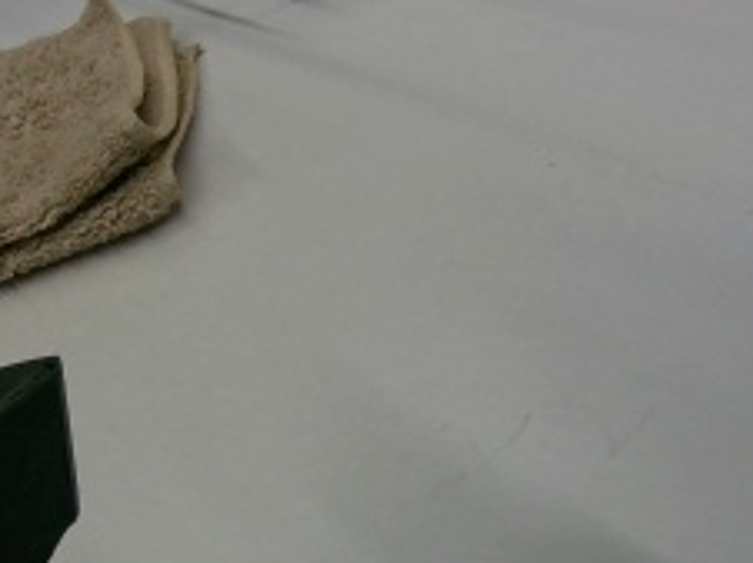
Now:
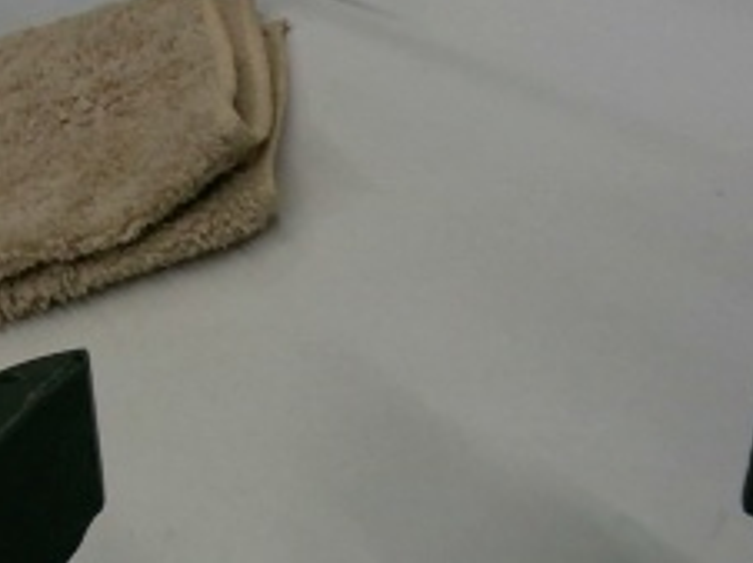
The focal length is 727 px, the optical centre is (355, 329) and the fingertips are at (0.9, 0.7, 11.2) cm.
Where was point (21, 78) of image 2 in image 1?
out of view
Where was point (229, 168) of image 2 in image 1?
[134, 162]
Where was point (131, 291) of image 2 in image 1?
[52, 274]
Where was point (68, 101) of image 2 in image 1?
[0, 120]
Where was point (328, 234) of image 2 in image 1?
[230, 220]
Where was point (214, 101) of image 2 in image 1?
[120, 107]
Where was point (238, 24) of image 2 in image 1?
[153, 49]
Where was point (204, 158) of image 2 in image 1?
[108, 151]
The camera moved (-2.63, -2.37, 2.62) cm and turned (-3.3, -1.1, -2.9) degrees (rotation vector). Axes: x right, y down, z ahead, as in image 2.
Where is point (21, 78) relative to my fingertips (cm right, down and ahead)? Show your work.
Match in image 1: out of view, so can't triangulate
Depth by eye ≈ 24.1 cm
Right of the camera = (x - centre x) · depth / focal length = (21 - 355) · 24.1 / 727 = -11.1 cm
Down from the camera = (y - centre y) · depth / focal length = (78 - 329) · 24.1 / 727 = -8.3 cm
From the fingertips = (right, down, depth) - fingertips = (-11.1, -8.3, 24.1) - (0.9, 0.7, 11.2) = (-12.0, -9.0, 12.9) cm
Between the fingers? no
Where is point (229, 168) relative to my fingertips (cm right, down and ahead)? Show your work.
Match in image 1: (134, 162)
Lens distortion: small
With the camera's turn undone = (134, 162) rotated by (3.3, 1.1, 2.9) degrees = (156, 108)
Parallax in x = 156 - 229 = -73 px
Pixels from centre = 156 - 355 = -199 px
Depth = (focal length · move right - pixels from centre · move ahead) / parallax = (727 · (-2.63) - (-199) · 2.62) / (-73) = (-1912.01 - (-521.38)) / (-73) = -1390.63 / (-73) = 19.0 cm
Right of the camera = (x - centre x) · depth / focal length = (229 - 355) · 19.0 / 727 = -3.3 cm
Down from the camera = (y - centre y) · depth / focal length = (168 - 329) · 19.0 / 727 = -4.2 cm
From the fingertips = (right, down, depth) - fingertips = (-3.3, -4.2, 19.0) - (0.9, 0.7, 11.2) = (-4.2, -4.9, 7.8) cm
Between the fingers? no
